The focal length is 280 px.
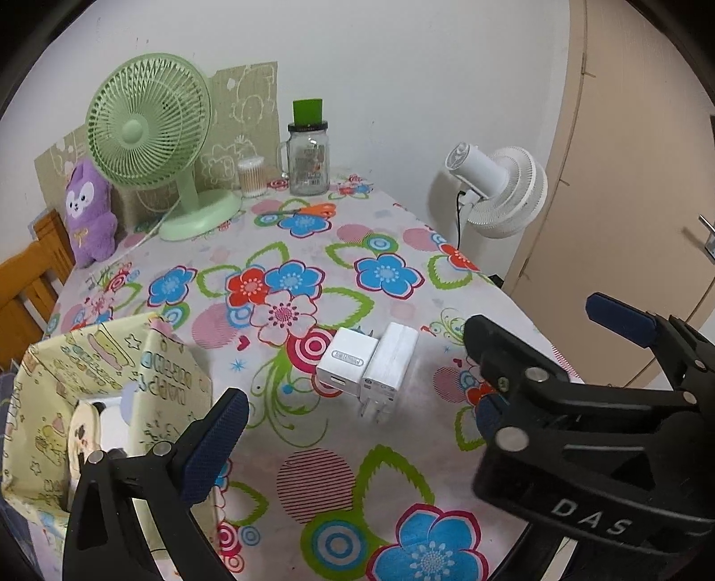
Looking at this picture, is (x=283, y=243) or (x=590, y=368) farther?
(x=590, y=368)

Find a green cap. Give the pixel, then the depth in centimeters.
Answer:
[308, 111], 37.0 centimeters

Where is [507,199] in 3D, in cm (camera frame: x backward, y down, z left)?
(-58.4, -28.6, -37.4)

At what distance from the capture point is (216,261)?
0.342 meters

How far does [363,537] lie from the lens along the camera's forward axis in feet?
0.467

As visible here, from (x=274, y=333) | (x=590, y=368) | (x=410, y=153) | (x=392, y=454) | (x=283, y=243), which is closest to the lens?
(x=392, y=454)

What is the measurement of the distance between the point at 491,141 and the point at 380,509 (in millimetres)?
990

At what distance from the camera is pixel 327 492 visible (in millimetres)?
165

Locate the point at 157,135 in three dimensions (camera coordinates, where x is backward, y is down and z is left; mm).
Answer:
(-226, -229, 262)

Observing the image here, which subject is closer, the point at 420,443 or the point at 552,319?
the point at 420,443

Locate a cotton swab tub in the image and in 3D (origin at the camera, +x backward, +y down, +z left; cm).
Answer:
[252, 177], at (-46.0, -26.4, 21.0)

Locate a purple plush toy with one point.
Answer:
(89,215)

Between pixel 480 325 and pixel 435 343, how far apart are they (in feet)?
0.541

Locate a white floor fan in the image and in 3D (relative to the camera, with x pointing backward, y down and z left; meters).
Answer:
(504, 192), at (-0.594, -0.311, -0.374)

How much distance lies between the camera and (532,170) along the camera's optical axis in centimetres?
52.1

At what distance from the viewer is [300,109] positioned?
0.365 meters

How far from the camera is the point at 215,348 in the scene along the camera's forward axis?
0.245 m

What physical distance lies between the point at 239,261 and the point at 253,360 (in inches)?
6.50

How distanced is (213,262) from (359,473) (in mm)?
322

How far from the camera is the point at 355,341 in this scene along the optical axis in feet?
0.750

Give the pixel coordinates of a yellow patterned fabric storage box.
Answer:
(111, 402)

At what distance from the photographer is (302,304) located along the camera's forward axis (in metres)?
0.290

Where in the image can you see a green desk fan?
(152, 148)
